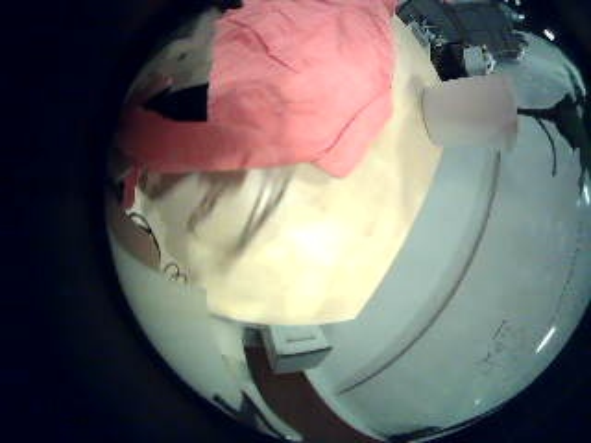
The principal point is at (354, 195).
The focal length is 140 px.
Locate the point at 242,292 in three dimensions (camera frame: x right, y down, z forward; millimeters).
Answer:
(-172, 150, 144)

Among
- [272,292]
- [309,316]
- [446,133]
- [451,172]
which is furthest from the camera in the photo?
[451,172]

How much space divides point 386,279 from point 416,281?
186 mm

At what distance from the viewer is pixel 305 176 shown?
0.17 metres

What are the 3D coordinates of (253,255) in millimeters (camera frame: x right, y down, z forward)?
(-136, 82, 151)

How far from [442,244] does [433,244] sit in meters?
0.05

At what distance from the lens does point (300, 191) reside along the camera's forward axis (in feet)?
0.57

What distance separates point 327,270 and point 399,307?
0.70 meters

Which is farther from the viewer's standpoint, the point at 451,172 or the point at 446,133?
the point at 451,172

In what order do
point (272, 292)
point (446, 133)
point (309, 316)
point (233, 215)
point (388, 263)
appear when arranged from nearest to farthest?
point (233, 215) → point (272, 292) → point (309, 316) → point (446, 133) → point (388, 263)

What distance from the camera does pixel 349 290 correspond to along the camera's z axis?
273 mm

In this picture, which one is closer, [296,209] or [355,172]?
[296,209]

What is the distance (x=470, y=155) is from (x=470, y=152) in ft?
0.10

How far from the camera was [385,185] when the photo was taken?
259 mm

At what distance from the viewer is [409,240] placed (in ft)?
2.54

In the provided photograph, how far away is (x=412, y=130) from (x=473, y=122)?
132 millimetres

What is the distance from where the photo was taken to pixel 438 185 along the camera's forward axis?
786 mm

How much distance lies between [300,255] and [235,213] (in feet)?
0.36

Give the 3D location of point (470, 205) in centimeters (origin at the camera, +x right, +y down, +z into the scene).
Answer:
(62.3, 5.8, 61.1)

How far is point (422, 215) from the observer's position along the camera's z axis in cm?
78.8

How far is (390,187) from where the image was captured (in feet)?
0.88

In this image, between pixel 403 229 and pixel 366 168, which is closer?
pixel 366 168

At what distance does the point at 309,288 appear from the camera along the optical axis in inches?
8.33
